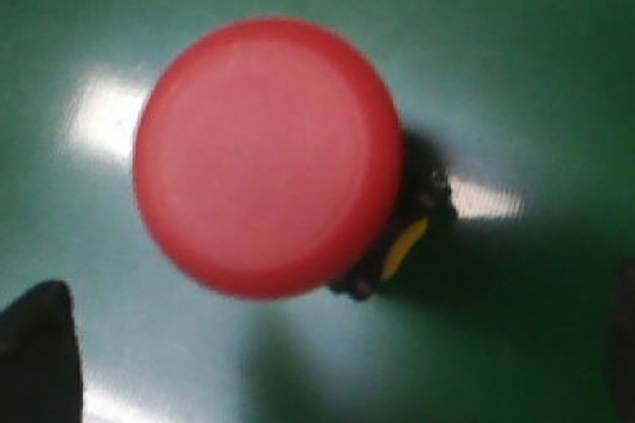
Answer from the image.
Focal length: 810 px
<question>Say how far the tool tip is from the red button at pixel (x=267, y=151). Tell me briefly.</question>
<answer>From the end effector fingertips to the red button at pixel (x=267, y=151) it is 3.3 cm.</answer>
